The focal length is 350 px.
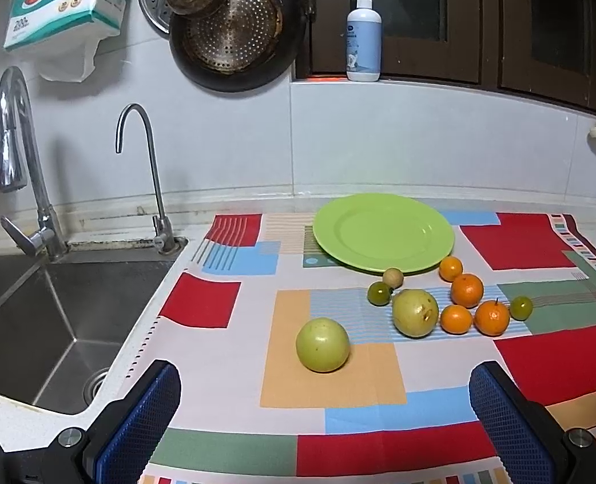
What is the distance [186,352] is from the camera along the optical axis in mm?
342

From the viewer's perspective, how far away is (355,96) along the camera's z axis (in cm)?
56.5

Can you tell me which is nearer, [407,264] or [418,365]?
[418,365]

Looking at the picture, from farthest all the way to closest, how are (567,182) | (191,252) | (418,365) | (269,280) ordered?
(567,182)
(191,252)
(269,280)
(418,365)

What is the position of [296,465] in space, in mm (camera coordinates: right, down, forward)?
(-4, 167, 225)

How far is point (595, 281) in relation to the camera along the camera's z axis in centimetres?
40.9

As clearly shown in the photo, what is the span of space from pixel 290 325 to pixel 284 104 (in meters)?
0.385

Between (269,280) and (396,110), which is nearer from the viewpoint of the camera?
(269,280)

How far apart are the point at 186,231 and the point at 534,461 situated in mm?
638

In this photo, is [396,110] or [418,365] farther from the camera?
[396,110]

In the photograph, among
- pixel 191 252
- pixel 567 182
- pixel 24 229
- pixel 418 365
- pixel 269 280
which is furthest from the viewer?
pixel 24 229

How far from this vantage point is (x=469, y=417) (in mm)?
247

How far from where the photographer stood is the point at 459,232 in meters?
0.577

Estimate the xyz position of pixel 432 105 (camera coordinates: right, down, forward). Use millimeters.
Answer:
(234, -247, 561)

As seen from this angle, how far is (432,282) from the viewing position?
0.439m

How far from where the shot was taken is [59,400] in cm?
51.0

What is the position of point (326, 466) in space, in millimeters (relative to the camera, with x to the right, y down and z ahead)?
(19, 166, 223)

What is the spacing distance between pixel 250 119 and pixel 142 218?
29.2 centimetres

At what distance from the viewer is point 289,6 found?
0.468 m

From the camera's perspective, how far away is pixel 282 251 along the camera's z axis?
0.537 m

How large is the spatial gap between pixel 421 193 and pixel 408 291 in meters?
0.336

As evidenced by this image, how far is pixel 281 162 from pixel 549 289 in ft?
1.612

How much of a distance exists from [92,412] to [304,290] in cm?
28.8
